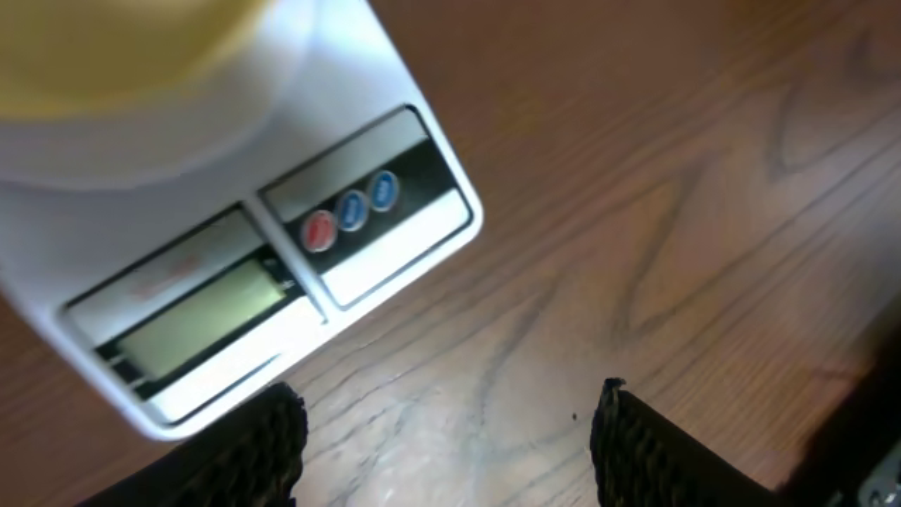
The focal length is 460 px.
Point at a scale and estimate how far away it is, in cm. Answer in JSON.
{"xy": [369, 89], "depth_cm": 17.3}
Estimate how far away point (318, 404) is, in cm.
19.2
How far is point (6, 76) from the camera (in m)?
0.117
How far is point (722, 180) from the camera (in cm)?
25.7
